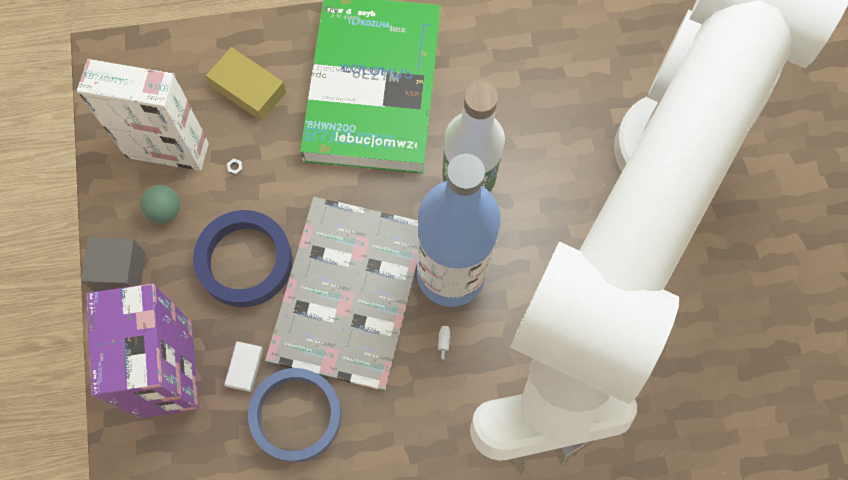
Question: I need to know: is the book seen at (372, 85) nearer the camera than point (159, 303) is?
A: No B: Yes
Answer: A

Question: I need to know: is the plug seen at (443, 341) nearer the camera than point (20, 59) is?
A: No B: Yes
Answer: B

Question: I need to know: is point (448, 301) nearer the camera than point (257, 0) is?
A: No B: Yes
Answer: B

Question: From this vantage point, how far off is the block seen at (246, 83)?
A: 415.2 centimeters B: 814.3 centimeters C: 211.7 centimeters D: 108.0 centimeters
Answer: D

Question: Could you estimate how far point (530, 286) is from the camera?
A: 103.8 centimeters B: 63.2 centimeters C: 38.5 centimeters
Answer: A

